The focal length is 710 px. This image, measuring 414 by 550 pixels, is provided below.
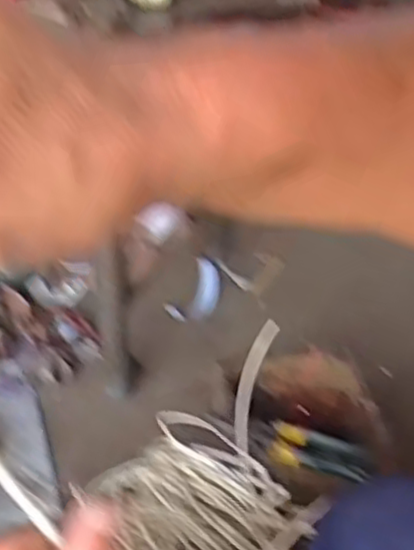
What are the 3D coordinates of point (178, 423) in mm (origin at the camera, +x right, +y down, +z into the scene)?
(-37, 189, 891)

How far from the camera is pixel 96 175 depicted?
0.490 ft

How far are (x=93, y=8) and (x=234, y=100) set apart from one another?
0.771 metres

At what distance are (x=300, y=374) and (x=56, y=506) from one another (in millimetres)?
420

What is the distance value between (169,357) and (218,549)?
1.840ft

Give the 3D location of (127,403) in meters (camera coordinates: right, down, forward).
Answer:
(-0.139, 0.225, 1.218)

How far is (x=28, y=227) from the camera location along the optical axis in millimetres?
143

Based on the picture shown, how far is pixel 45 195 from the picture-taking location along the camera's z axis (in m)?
0.143

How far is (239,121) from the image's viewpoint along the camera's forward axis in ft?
0.580

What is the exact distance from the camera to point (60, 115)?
0.145 m

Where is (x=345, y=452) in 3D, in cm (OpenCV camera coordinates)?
(15.8, 20.5, 82.2)

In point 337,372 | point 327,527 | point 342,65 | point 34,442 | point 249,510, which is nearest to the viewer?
point 342,65

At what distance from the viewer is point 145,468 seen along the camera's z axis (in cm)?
88.7

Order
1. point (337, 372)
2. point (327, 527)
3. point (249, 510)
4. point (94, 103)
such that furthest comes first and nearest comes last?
point (337, 372) > point (249, 510) > point (327, 527) > point (94, 103)

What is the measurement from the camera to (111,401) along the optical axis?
4.043 ft

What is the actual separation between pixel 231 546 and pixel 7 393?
0.561m

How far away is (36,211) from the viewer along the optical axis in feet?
0.467

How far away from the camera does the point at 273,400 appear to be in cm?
102.1

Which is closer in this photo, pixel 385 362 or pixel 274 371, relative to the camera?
pixel 274 371

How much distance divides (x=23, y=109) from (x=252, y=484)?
0.732 metres

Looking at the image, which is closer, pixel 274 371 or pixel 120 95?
pixel 120 95

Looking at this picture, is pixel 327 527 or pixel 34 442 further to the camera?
pixel 34 442

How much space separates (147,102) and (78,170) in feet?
0.089
